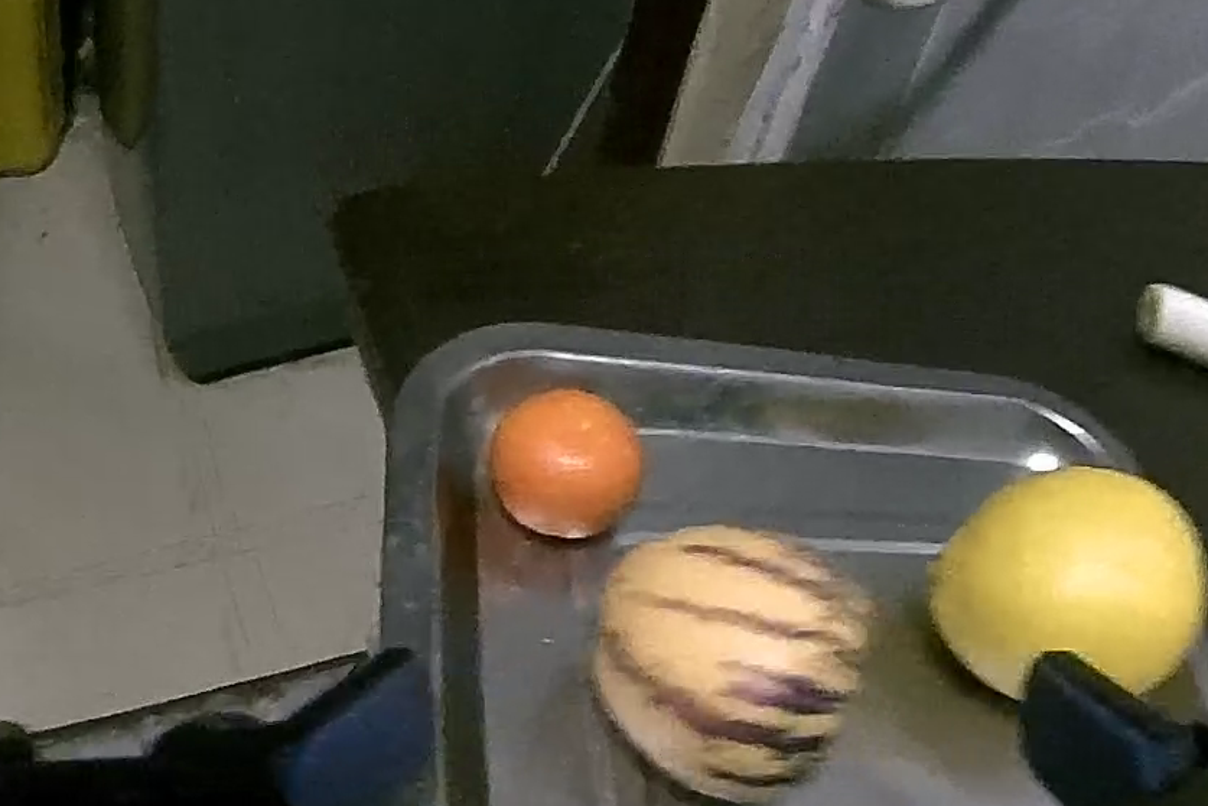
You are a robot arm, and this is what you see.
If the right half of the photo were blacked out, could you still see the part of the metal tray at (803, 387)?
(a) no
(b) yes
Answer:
a
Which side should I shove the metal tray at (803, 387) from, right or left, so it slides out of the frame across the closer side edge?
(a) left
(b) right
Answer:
a
